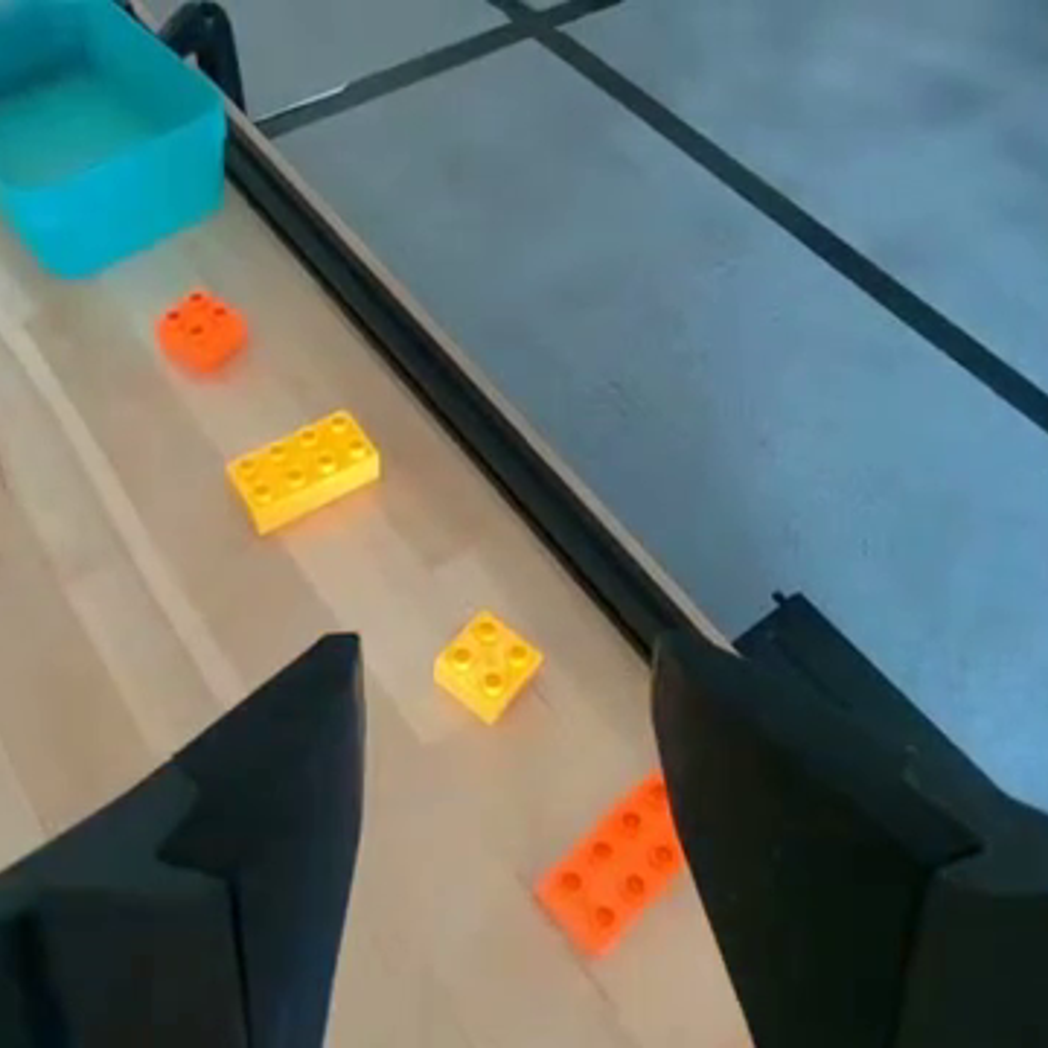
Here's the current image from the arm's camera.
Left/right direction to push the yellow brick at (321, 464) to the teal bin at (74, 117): left.
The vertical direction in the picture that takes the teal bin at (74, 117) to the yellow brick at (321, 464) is down.
